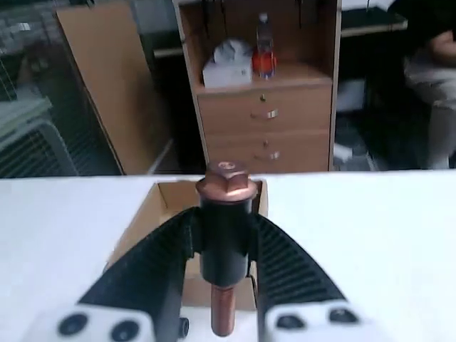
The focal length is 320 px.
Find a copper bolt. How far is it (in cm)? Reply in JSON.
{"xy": [222, 297], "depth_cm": 14.1}
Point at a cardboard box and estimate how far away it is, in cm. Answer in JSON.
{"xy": [167, 199], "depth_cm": 45.1}
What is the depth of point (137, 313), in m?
0.08
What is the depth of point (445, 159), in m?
1.30
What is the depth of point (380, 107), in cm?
177.7
